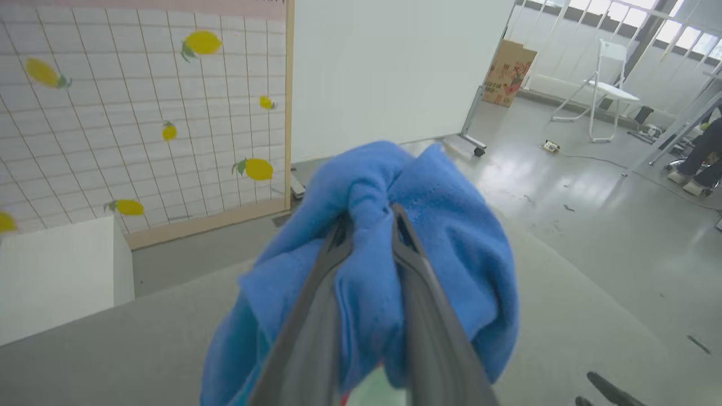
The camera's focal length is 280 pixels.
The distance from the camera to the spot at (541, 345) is 0.379 m.
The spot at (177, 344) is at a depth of 0.297 m.
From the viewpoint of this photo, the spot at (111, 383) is 0.255 m away.
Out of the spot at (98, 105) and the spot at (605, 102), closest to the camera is the spot at (98, 105).
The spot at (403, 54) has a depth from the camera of 1.111 m.
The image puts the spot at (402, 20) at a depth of 1.013 m.
